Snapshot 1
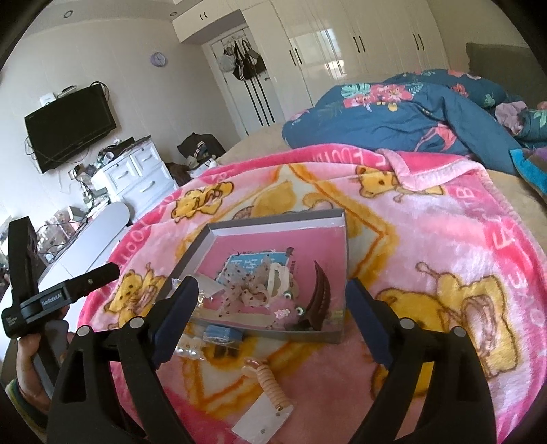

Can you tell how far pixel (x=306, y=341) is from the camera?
Pixel (x=306, y=341) sits about 8.9 inches away.
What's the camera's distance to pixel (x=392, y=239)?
12.0 inches or so.
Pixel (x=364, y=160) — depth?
Maybe 19.0 inches.
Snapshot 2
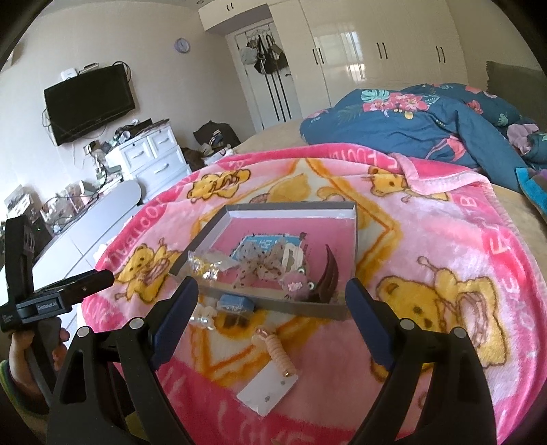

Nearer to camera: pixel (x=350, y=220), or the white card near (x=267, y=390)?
The white card near (x=267, y=390) is closer.
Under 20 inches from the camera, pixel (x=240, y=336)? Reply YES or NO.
YES.
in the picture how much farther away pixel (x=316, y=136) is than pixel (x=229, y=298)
18.6 inches.
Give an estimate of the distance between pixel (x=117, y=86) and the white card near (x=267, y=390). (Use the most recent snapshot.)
Straight line: 81.1 inches.
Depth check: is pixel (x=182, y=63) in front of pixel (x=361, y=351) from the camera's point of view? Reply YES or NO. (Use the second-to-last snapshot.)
NO.
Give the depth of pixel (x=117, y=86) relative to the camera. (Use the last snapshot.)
It's roughly 42.6 inches from the lens.
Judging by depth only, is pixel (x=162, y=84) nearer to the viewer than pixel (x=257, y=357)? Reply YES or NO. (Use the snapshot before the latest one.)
NO.
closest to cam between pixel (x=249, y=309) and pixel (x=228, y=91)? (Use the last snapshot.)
That's pixel (x=249, y=309).
